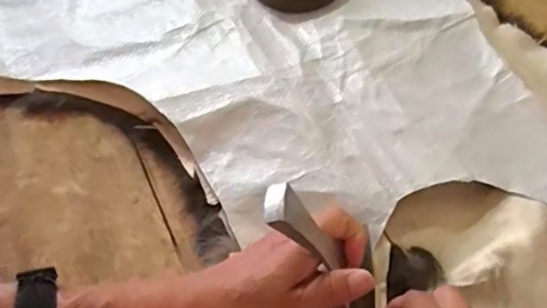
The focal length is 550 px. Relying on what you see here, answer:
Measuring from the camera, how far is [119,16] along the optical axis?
54.1 centimetres

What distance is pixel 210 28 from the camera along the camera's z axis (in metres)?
0.531

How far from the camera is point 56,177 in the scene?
17.93 inches

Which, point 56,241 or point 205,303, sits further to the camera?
point 56,241

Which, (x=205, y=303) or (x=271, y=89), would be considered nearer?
(x=205, y=303)

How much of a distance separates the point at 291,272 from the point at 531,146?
0.249 meters

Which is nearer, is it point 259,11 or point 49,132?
point 49,132

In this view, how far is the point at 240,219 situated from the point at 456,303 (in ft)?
0.534

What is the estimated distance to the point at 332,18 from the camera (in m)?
0.557

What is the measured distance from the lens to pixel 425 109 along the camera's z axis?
1.582 feet

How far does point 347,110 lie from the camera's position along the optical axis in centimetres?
47.7

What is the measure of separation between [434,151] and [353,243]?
0.131 meters

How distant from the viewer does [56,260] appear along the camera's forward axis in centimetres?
41.8

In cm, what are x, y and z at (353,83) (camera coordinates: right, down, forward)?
(7.2, -6.3, 49.9)

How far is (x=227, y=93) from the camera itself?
475 millimetres

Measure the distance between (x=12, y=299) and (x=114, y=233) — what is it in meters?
0.141

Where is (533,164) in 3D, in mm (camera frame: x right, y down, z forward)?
(208, 9, 442)

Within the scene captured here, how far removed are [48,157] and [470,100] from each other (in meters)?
0.366

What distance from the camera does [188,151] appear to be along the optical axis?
1.485ft

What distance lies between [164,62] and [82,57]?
0.248 ft

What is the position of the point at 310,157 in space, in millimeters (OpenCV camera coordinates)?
(29, 3, 443)

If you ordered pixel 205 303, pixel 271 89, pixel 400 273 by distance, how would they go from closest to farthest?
pixel 205 303 < pixel 400 273 < pixel 271 89

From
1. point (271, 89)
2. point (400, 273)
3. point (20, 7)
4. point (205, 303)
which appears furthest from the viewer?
point (20, 7)
